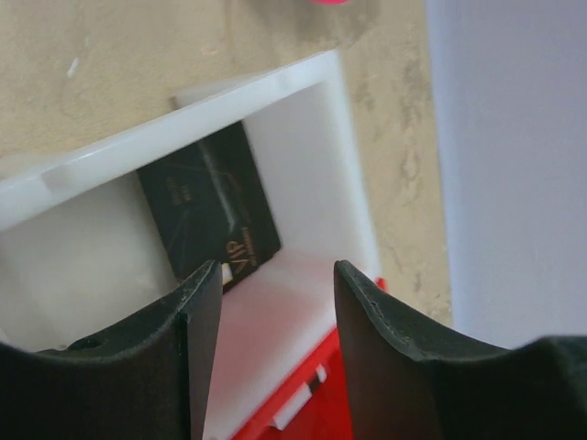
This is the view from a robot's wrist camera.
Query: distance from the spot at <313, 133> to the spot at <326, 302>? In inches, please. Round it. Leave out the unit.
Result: 3
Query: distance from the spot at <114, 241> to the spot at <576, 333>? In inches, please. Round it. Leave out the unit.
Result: 19
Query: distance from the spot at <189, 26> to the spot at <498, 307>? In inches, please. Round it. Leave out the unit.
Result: 19
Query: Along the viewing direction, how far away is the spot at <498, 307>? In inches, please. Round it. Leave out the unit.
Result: 20
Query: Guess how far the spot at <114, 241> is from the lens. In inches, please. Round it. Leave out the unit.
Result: 7
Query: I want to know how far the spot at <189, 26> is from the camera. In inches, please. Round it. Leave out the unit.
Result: 8
